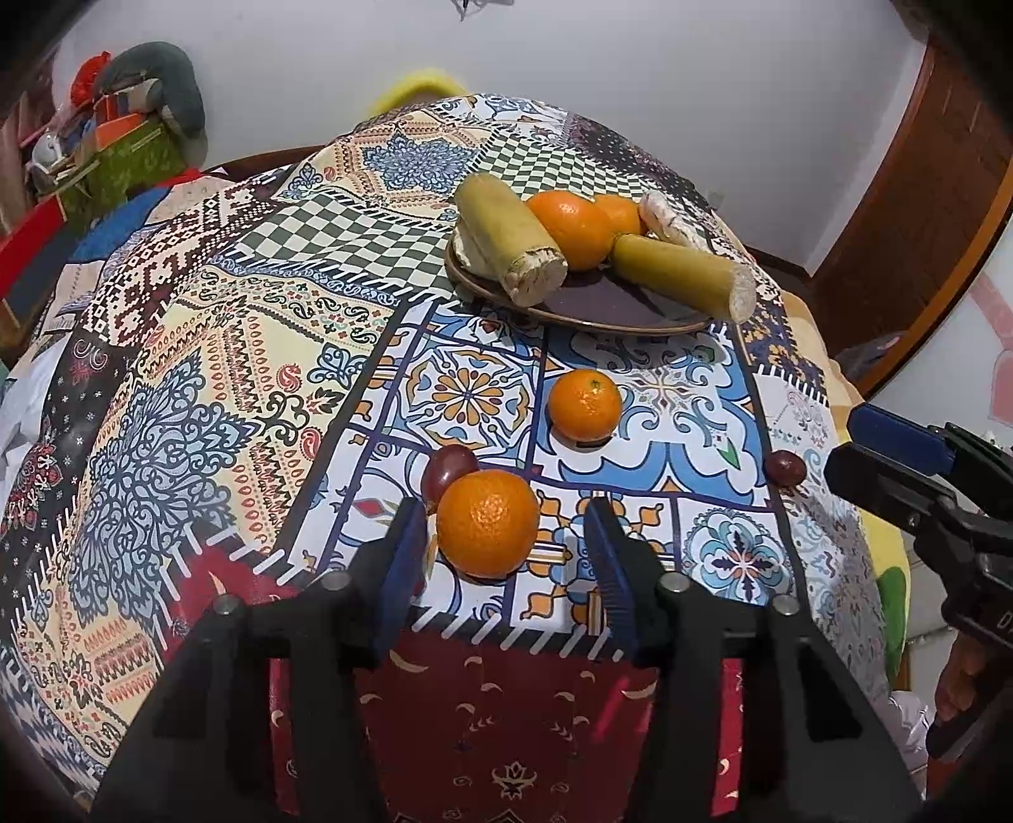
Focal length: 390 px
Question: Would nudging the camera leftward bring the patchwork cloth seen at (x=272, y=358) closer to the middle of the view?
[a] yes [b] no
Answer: [a]

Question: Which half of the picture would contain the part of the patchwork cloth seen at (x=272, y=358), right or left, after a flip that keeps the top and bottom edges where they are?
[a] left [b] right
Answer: [b]

